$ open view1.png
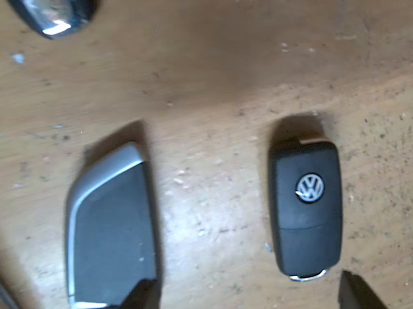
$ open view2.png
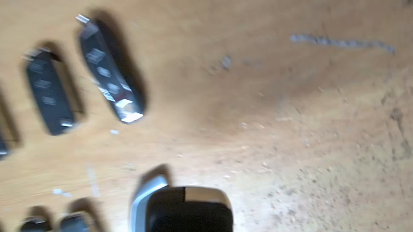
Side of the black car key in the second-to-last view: right.
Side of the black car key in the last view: left.
